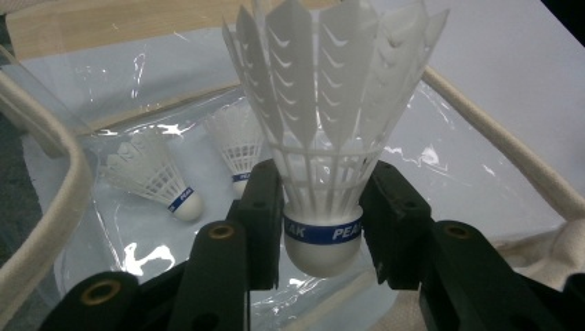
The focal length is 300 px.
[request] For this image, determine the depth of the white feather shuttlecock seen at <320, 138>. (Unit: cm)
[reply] 6.9 cm.
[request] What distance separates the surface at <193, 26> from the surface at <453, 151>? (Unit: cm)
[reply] 34.7 cm.
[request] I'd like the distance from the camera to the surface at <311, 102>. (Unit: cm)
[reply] 6.3 cm.
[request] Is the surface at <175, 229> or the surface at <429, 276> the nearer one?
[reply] The surface at <429, 276>.
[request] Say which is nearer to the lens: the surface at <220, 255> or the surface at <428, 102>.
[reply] The surface at <220, 255>.
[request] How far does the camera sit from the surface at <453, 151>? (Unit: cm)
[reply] 36.8 cm.
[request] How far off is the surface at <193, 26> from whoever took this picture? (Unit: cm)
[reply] 35.2 cm.
